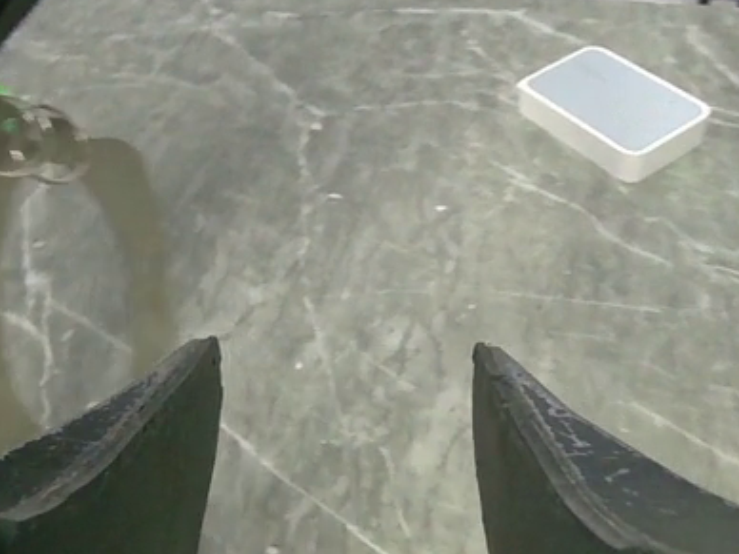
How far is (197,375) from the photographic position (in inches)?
5.06

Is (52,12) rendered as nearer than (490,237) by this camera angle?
No

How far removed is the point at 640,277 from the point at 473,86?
20.4 centimetres

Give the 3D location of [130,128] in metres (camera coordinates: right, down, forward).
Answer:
(-0.170, -0.106, 0.587)

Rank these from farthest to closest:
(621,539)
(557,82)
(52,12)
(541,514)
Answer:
(52,12) > (557,82) > (541,514) > (621,539)

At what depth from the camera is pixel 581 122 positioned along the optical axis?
0.498m

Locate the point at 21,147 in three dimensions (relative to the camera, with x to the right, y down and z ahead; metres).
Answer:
(-0.086, -0.032, 0.202)

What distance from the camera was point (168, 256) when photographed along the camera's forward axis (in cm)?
49.4

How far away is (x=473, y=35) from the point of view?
616 millimetres

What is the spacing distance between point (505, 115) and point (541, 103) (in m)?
0.032

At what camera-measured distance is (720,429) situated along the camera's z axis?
0.371 m

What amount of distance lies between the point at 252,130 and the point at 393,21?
0.524ft

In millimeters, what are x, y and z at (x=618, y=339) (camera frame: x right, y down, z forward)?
(125, 31, 412)

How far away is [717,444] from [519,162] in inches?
8.44

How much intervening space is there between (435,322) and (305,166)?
0.518ft

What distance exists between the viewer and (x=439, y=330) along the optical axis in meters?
0.429

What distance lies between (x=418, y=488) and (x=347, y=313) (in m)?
0.111

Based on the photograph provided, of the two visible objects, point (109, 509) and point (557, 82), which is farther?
point (557, 82)

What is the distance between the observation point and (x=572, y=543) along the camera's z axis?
73mm

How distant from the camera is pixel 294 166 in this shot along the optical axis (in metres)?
0.535

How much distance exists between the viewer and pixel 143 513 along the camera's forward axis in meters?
0.101

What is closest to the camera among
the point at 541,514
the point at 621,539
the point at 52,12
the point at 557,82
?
the point at 621,539

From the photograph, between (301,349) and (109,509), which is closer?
(109,509)
